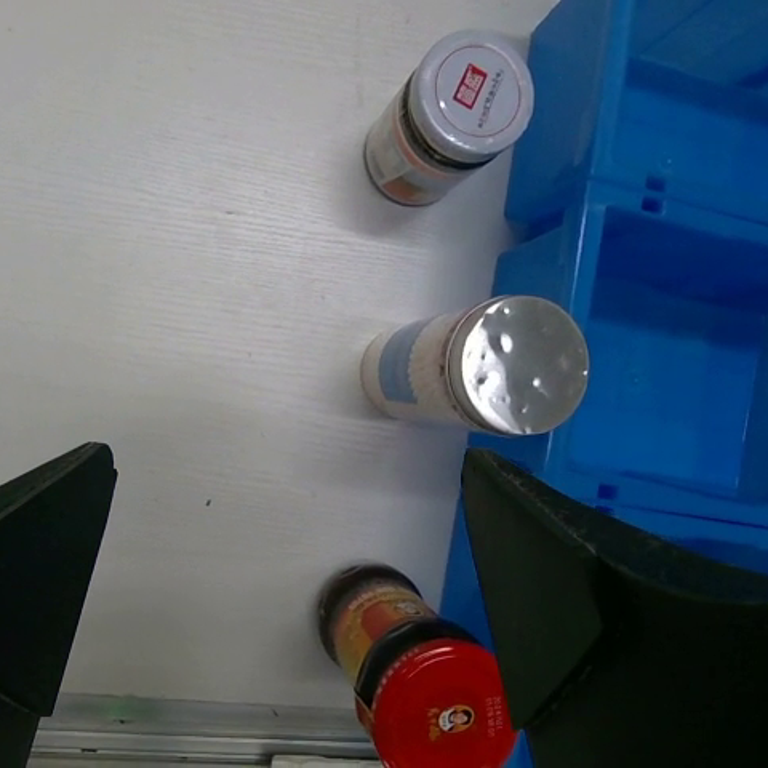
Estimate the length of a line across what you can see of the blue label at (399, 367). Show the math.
Real size: about 3.9 cm
Edge pixels: (395, 400), (406, 327)
Size in pixels = sqrt((406 - 395)^2 + (400 - 327)^2) = 74 px
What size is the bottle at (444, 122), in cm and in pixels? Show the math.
Real size: about 10.4 cm
Edge pixels: (379, 188), (516, 51)
Size in pixels = sqrt((516 - 379)^2 + (188 - 51)^2) = 194 px
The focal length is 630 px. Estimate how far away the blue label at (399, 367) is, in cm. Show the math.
Depth = focal length * real size / size in pixels = 630 * 3.9 / 74 = 33.2 cm
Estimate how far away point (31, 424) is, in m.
0.359
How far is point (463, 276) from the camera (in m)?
0.404
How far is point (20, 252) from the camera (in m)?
0.357
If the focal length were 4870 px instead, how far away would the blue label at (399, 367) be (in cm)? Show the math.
Depth = focal length * real size / size in pixels = 4870 * 3.9 / 74 = 256.7 cm
